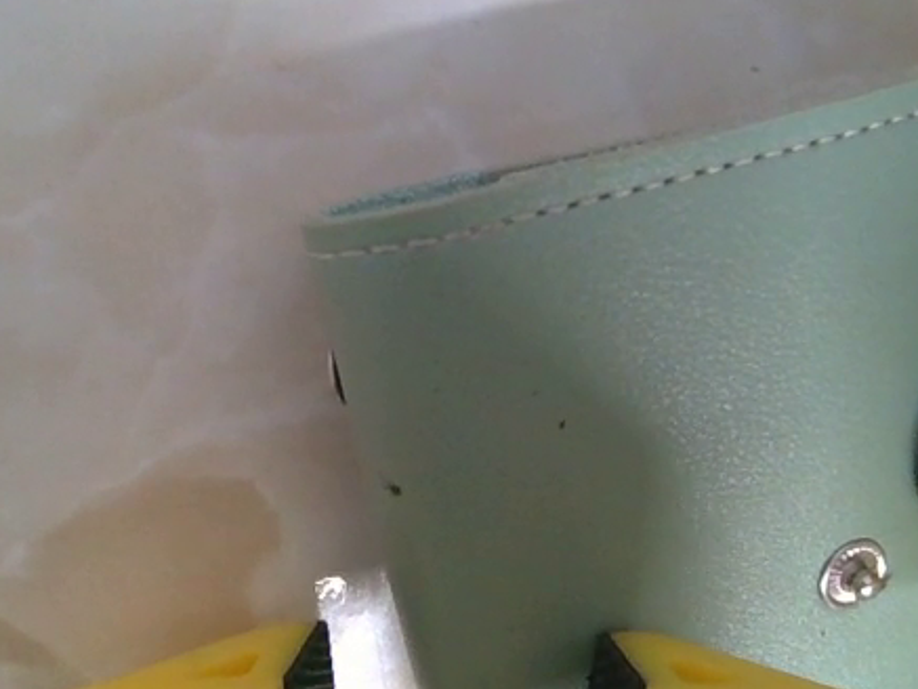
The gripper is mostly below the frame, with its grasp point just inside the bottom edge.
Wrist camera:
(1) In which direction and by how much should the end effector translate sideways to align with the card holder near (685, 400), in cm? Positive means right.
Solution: 2.2
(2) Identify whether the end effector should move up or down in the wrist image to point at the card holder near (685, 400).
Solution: up
